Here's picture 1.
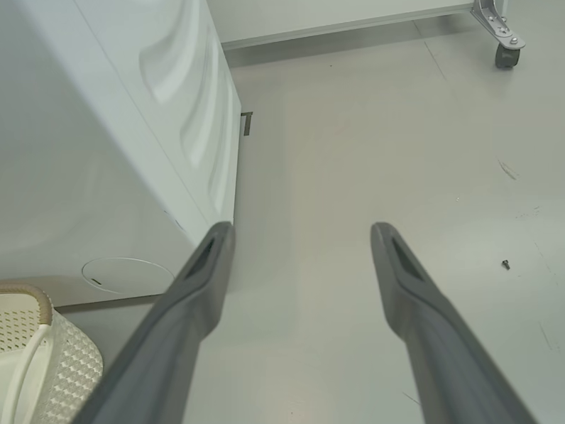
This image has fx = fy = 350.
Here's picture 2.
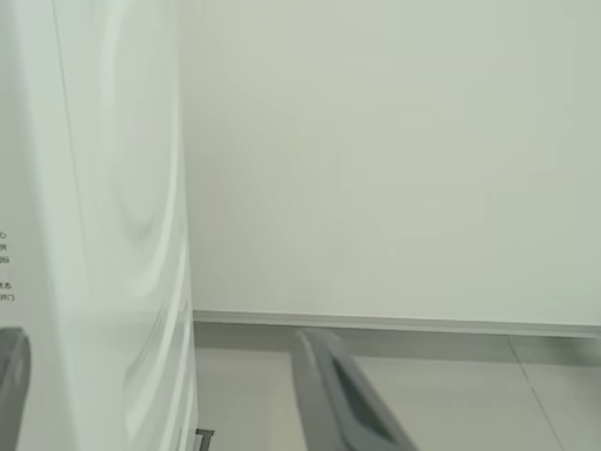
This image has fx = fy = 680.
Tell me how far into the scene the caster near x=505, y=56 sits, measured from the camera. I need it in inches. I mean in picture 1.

approx. 28.7 inches

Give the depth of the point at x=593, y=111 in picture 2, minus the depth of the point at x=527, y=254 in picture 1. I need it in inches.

18.9 inches

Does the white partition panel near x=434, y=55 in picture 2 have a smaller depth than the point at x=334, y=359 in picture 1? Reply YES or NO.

NO

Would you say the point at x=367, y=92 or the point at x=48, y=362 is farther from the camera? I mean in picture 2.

the point at x=367, y=92

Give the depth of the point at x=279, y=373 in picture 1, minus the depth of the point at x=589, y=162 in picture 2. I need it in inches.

-21.6 inches

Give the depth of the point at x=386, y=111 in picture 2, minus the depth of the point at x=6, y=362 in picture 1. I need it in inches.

17.7 inches

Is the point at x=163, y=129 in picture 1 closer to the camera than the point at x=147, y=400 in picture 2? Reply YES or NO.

YES

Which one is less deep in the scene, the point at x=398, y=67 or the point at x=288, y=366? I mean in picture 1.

the point at x=288, y=366

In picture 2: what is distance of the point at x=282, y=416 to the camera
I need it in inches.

approx. 36.8 inches

